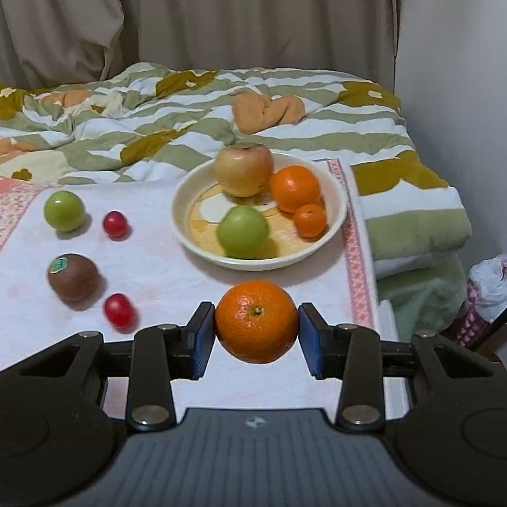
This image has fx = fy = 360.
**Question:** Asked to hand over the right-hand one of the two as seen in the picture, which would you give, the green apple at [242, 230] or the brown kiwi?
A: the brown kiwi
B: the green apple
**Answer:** B

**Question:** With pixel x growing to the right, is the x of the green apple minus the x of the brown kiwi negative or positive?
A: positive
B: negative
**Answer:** A

